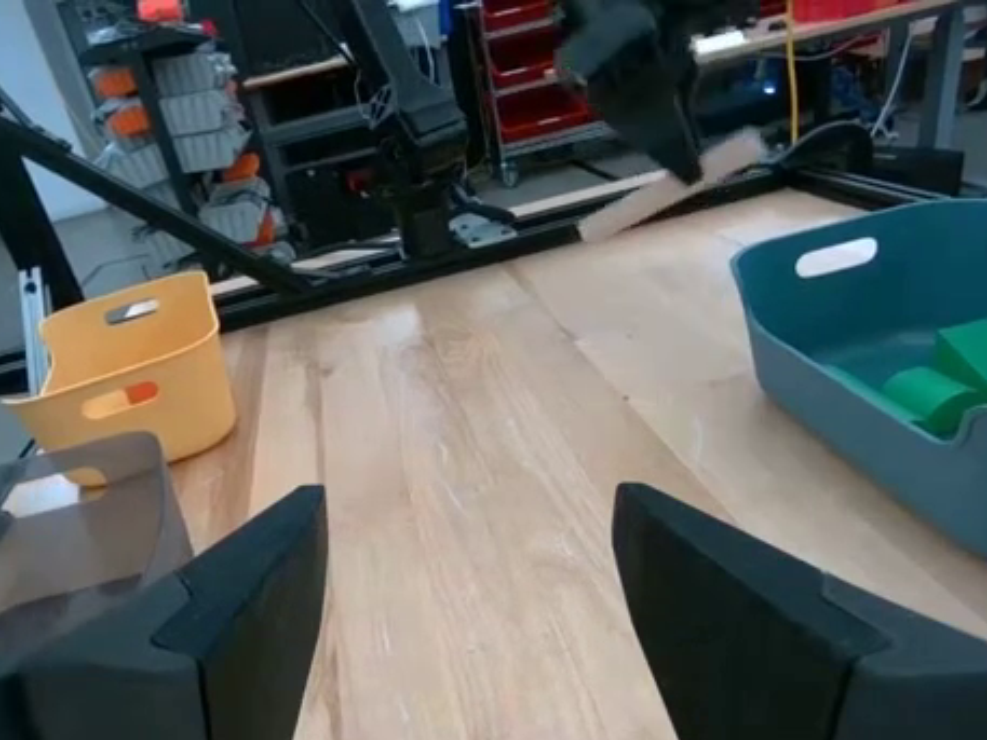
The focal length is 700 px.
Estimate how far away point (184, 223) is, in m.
0.637
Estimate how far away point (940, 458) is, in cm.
26.3
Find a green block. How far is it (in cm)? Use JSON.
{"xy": [985, 357], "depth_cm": 33.6}
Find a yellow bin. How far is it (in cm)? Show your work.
Location: (134, 376)
Endpoints: (13, 410), (222, 354)
Size in pixels = √((222 − 13)² + (410 − 354)²) = 216 px
Actual size ≈ 12.9 cm
Distance from the camera = focal length × actual size / size in pixels = 700 × 12.9 / 216 = 41.8 cm
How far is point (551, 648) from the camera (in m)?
0.273
